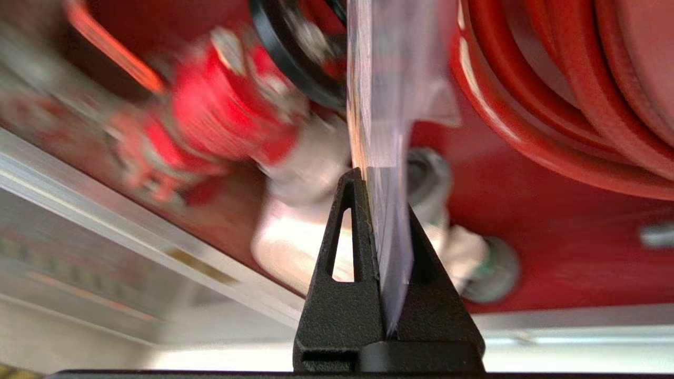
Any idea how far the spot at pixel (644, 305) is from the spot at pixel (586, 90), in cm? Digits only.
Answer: 30.6
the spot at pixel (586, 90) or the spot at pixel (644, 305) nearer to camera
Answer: spot at pixel (586, 90)
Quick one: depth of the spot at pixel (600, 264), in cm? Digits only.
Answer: 45.0
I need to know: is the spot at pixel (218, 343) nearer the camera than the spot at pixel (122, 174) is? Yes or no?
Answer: No
